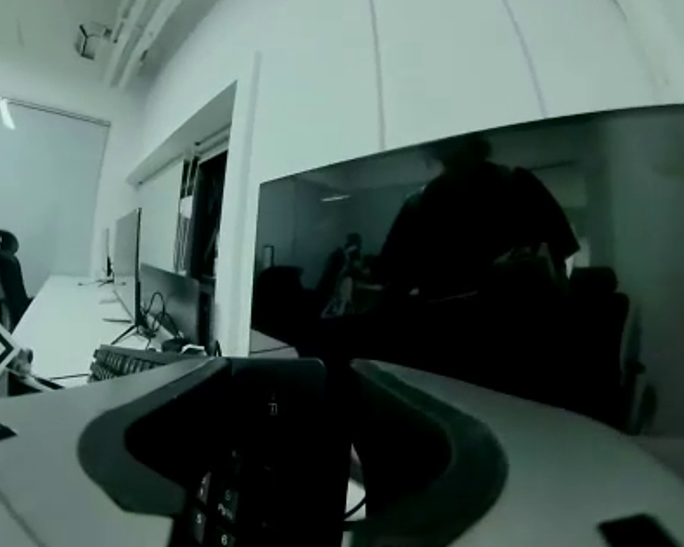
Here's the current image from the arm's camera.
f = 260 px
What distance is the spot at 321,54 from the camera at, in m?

0.585 metres.

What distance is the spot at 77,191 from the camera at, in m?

1.672 metres.

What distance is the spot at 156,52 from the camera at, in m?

1.608 metres.

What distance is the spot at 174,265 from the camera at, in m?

1.481 metres.

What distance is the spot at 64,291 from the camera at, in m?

1.183 metres.

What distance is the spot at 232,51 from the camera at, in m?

0.849 metres.

